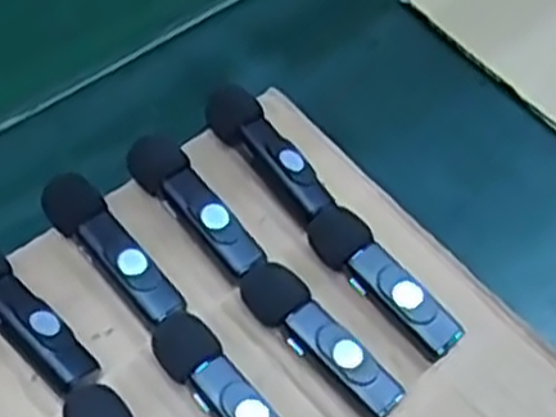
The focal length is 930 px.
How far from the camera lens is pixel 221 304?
32.4 centimetres

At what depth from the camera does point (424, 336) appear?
0.321 meters

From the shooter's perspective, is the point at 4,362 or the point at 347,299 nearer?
the point at 4,362

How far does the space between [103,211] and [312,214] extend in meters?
0.075

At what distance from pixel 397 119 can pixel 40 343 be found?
189 millimetres

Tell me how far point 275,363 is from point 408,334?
0.047 meters

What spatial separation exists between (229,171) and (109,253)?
0.067m

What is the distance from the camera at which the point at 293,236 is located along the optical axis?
0.341m

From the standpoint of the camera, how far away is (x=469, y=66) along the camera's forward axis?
0.431 m

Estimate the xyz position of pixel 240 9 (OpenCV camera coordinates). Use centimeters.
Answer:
(-1.8, -9.5, 45.0)

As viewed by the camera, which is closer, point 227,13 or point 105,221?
point 105,221

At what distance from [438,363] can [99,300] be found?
11.9 centimetres

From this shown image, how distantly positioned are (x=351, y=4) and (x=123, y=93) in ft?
0.405

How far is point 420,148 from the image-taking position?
15.80 inches

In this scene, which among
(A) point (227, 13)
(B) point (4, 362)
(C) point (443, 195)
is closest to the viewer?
(B) point (4, 362)

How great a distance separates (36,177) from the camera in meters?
0.369

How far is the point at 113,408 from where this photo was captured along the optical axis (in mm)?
284

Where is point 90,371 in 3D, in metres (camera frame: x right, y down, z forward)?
(-0.060, 0.052, 0.294)

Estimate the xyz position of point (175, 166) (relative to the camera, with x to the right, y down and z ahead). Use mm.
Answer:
(-37, -15, 337)

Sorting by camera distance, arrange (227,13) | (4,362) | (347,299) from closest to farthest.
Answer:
(4,362) → (347,299) → (227,13)

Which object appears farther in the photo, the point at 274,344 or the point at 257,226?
the point at 257,226

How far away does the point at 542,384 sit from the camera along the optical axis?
0.323 m

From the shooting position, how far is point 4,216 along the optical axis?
1.171 ft
